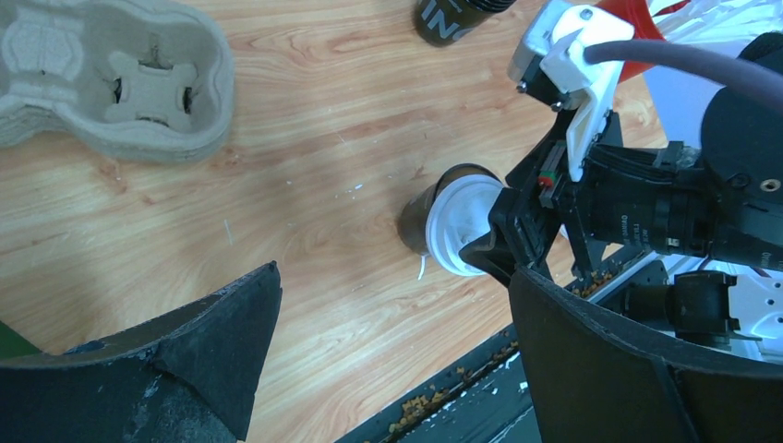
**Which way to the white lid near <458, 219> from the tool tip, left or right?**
right

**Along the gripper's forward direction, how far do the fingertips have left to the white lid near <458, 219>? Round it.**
13 cm

